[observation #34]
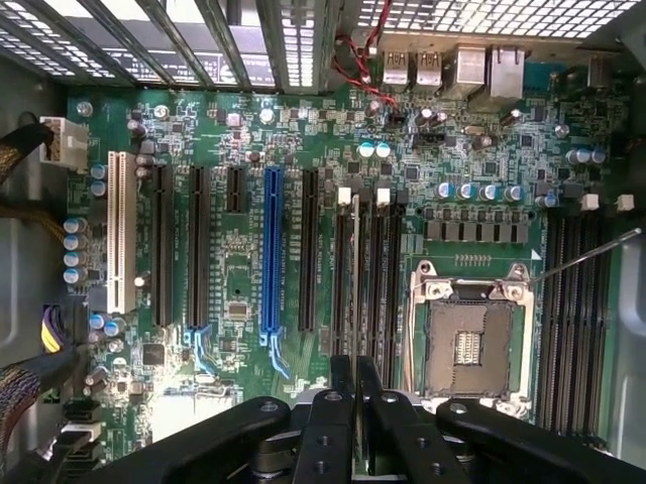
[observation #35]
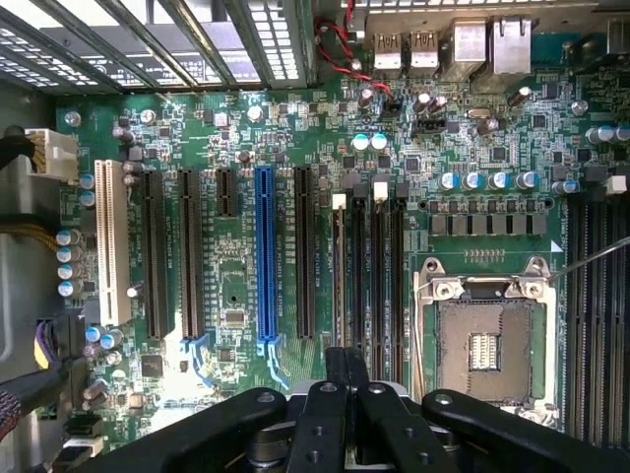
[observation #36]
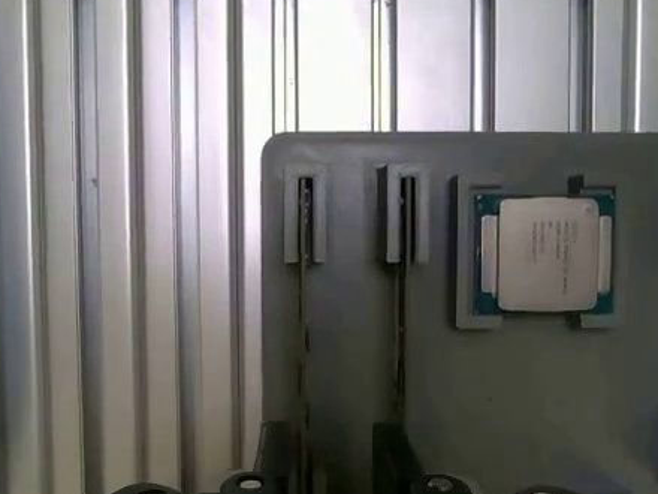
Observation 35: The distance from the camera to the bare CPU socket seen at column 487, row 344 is 206 millimeters.
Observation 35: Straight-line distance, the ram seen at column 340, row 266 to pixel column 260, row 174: 64 millimeters.
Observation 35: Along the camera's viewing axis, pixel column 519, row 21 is 171 millimeters out.
